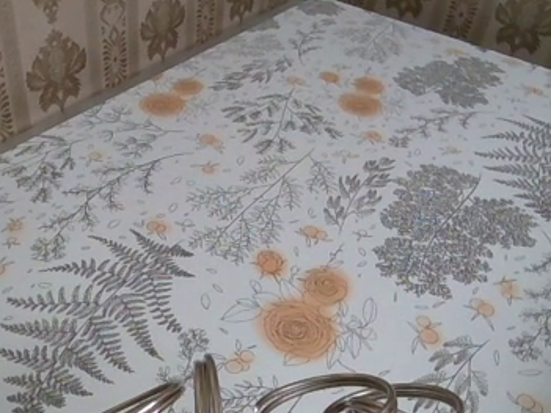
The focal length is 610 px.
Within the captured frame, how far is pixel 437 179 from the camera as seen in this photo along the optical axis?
0.50 metres

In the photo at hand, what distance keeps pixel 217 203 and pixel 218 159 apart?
0.06 metres

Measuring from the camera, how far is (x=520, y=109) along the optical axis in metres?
0.61

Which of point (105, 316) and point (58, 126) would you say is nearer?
point (105, 316)

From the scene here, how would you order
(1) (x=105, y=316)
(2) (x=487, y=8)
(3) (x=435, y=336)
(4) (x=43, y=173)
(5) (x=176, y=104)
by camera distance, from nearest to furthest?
1. (1) (x=105, y=316)
2. (3) (x=435, y=336)
3. (4) (x=43, y=173)
4. (5) (x=176, y=104)
5. (2) (x=487, y=8)

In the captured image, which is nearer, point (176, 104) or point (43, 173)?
point (43, 173)

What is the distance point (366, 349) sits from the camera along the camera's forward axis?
14.10 inches

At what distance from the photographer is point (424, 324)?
1.245 ft

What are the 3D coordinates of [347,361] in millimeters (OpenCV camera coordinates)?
(40, 88, 349)

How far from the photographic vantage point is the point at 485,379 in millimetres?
354

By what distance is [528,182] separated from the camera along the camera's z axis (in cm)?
51.7

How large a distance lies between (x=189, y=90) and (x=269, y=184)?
15.4cm

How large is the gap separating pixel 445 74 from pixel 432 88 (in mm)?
39

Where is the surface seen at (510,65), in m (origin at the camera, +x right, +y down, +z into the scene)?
(0.246, -0.148, 0.692)

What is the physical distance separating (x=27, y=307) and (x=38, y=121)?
23.6cm

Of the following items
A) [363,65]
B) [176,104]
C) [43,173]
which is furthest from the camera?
[363,65]

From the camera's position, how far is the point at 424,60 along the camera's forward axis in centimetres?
67.6

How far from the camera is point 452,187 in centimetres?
49.7

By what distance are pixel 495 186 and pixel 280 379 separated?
10.47 inches

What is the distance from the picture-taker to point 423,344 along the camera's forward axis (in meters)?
0.37

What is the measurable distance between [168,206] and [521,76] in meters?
0.43

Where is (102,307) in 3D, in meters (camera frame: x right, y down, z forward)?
(-0.103, 0.060, 0.353)
